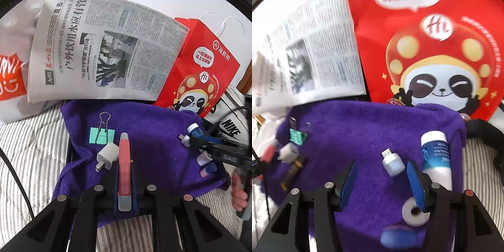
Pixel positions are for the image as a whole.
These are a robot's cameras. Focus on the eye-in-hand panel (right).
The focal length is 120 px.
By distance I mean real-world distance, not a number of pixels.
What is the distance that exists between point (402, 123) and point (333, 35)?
16.8 cm

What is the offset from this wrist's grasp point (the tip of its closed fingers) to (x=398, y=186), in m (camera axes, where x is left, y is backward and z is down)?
(-0.020, -0.008, 0.033)

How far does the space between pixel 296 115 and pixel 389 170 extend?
0.23 m

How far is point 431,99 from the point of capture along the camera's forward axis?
156mm

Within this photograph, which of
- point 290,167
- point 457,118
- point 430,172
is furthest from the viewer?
point 290,167

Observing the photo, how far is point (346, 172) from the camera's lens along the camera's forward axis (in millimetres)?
90

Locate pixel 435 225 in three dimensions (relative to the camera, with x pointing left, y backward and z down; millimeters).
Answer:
(-27, -37, 47)

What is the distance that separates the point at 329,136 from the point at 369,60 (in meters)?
0.14

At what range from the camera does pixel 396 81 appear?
0.16 metres

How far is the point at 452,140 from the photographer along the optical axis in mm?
133

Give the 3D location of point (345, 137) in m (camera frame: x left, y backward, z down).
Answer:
(0.054, -0.194, 0.019)

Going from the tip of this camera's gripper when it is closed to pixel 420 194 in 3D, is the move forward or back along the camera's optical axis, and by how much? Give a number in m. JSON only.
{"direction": "back", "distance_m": 0.059}

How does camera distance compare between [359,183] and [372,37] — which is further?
[359,183]

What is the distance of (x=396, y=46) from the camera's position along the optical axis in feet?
0.40

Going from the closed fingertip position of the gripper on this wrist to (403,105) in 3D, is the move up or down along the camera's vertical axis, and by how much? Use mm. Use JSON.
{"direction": "up", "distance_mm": 75}

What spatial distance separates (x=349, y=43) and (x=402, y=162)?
17.3 cm

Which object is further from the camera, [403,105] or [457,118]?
[403,105]

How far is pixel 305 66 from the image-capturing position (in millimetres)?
167

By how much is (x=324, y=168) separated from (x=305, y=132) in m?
0.10

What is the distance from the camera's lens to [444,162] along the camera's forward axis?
113 mm

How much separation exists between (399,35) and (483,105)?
0.529ft

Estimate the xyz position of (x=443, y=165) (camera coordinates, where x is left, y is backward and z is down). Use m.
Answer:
(-0.071, -0.110, 0.042)

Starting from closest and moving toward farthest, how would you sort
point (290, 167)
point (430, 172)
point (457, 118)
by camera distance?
point (430, 172) → point (457, 118) → point (290, 167)

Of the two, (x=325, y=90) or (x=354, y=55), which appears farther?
(x=325, y=90)

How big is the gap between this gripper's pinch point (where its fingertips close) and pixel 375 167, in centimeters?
3.3

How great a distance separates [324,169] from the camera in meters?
0.16

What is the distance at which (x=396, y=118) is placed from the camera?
0.18m
